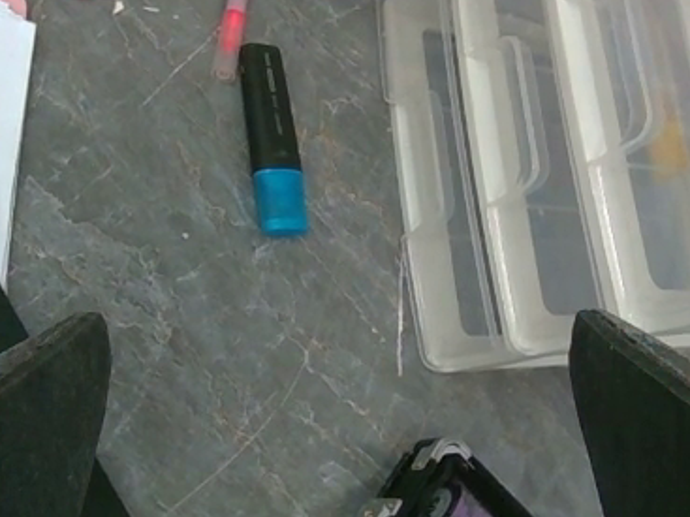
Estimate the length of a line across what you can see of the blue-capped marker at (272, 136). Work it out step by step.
Physical size ≈ 10.6 cm
Edge pixels: (260, 44), (285, 236)
Size in the image = √((285 - 260)² + (236 - 44)²) = 194 px
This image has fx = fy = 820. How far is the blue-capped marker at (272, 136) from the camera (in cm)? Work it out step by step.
Distance = focal length · physical size / size in the image = 820 · 10.6 / 194 = 44.8 cm
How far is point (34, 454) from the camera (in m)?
0.11
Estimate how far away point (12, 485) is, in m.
0.10
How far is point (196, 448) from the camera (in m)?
0.37
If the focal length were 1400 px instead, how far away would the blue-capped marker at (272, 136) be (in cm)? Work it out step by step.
Distance = focal length · physical size / size in the image = 1400 · 10.6 / 194 = 76.5 cm
